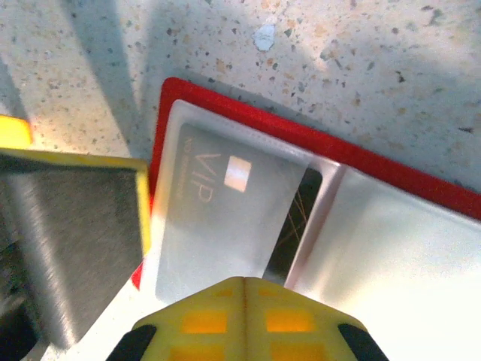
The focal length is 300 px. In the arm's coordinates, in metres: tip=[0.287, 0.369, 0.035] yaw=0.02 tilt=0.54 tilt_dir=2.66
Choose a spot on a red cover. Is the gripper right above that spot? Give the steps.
Red cover: pixel (428, 187)
Where the gripper would land: (266, 270)
Gap right in the image ≈ 0.048 m
Gap up in the image ≈ 0.035 m
Image right, in the arm's axes = (cos(yaw), sin(yaw)) = (cos(0.02), sin(0.02)) = (1.000, 0.020)
Image up, in the arm's axes = (-sin(yaw), cos(yaw)) = (-0.020, 1.000)
Move = gap right × image right + gap up × image up = 0.048 × (1.000, 0.020) + 0.035 × (-0.020, 1.000) = (0.047, 0.036) m
New position = tip + move = (0.287, 0.369) + (0.047, 0.036) = (0.334, 0.405) m
Length of the move = √(0.047² + 0.036²) = 0.059 m
Lined up (within 0.02 m)? 0.059 ≥ 0.02, so no
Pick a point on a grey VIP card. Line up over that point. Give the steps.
Grey VIP card: pixel (233, 189)
Where the gripper would land: (266, 270)
Gap right in the image ≈ -0.012 m
Gap up in the image ≈ 0.029 m
Image right, in the arm's axes = (cos(yaw), sin(yaw)) = (cos(0.02), sin(0.02)) = (1.000, 0.020)
Image up, in the arm's axes = (-sin(yaw), cos(yaw)) = (-0.020, 1.000)
Move = gap right × image right + gap up × image up = -0.012 × (1.000, 0.020) + 0.029 × (-0.020, 1.000) = (-0.013, 0.029) m
New position = tip + move = (0.287, 0.369) + (-0.013, 0.029) = (0.274, 0.398) m
Length of the move = √((-0.013)² + 0.029²) = 0.032 m
Already lined up (within 0.02 m)? 0.032 ≥ 0.02, so no
